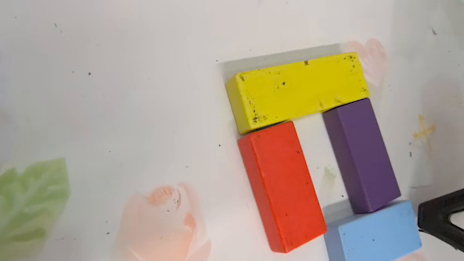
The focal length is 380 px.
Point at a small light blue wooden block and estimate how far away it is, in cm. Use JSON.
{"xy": [367, 240], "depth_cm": 21.6}
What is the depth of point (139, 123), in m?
0.187
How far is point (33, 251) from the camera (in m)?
0.158
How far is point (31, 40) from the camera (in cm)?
17.2
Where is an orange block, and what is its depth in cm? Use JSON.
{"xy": [273, 156], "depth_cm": 19.7}
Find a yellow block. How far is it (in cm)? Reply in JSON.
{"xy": [273, 95], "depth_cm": 20.6}
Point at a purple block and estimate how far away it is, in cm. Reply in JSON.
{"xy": [352, 125], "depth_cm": 22.5}
